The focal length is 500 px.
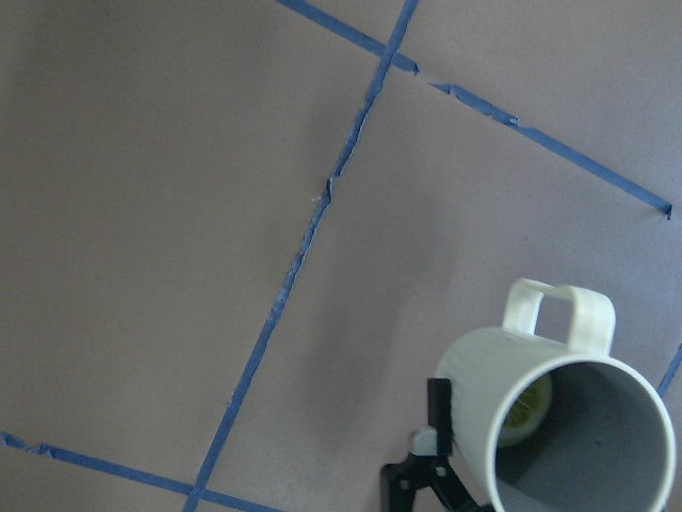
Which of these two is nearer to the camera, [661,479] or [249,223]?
[661,479]

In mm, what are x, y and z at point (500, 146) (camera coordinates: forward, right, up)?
(423, 136, 96)

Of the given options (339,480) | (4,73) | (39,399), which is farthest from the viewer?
(339,480)

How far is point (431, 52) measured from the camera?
1.308 feet

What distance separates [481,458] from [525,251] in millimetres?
262

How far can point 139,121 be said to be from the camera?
36.8cm

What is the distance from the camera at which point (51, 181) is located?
14.33 inches

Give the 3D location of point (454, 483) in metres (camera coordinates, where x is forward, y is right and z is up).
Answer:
(0.251, 0.057, -0.114)

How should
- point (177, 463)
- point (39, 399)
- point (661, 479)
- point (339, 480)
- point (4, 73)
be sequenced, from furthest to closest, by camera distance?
1. point (339, 480)
2. point (177, 463)
3. point (39, 399)
4. point (4, 73)
5. point (661, 479)

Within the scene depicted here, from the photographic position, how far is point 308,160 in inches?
15.58

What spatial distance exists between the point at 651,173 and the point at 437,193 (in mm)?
208

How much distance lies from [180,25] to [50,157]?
13.5 cm

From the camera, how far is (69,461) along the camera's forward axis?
0.40 m

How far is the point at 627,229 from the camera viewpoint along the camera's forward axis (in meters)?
0.46

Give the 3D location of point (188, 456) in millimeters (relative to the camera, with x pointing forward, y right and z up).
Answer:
(419, -130, -167)

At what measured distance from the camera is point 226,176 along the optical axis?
1.267 feet

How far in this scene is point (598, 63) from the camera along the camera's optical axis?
0.43 meters

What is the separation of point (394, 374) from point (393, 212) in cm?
14.5

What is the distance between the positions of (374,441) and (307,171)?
0.813 ft

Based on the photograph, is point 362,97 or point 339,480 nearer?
point 362,97

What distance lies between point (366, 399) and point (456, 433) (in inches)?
7.59

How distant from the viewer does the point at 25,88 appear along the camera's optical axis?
35.0cm
